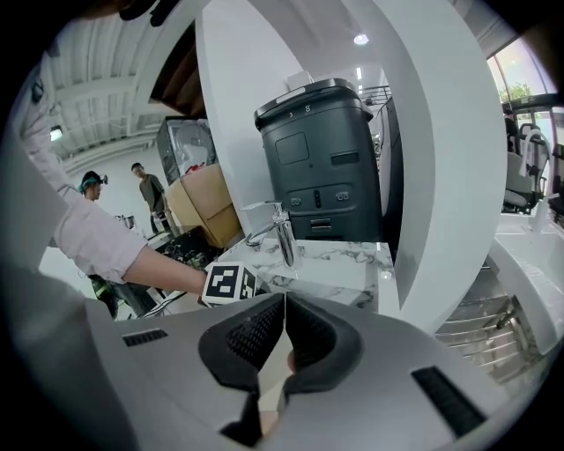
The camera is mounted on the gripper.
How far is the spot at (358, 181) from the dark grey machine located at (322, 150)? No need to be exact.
The distance separating the spot at (358, 181) and the dark grey machine located at (322, 150) is roughly 20 centimeters.
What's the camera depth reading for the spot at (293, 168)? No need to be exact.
The depth of the spot at (293, 168) is 61 centimeters.
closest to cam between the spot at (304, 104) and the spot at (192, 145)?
The nearer to the camera, of the spot at (304, 104) and the spot at (192, 145), is the spot at (304, 104).
